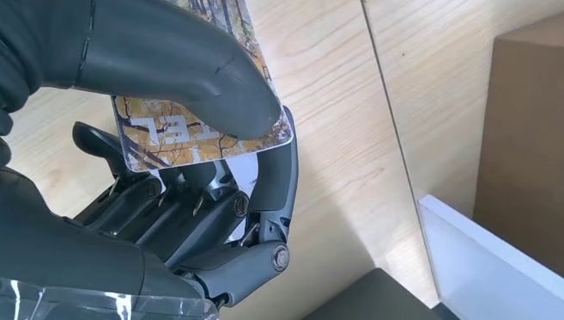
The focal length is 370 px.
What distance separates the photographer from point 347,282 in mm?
310

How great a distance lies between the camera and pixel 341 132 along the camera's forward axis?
0.237m

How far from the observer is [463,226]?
26.9cm

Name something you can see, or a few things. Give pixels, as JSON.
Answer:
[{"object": "yellow-brown card", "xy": [193, 126]}]

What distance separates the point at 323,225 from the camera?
0.269 meters

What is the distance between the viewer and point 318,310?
30.6cm
